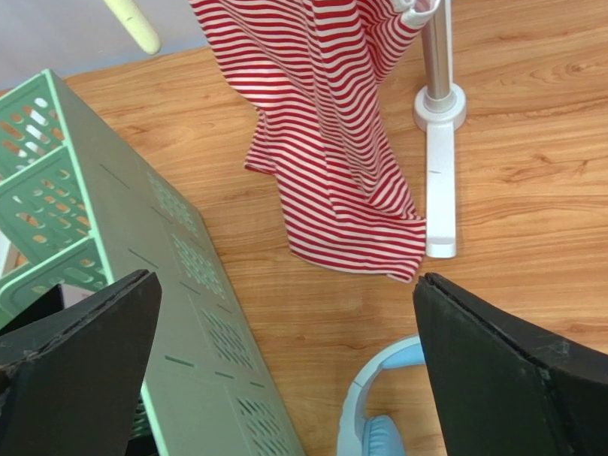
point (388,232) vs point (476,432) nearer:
point (476,432)
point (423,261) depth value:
52 cm
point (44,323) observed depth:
10 cm
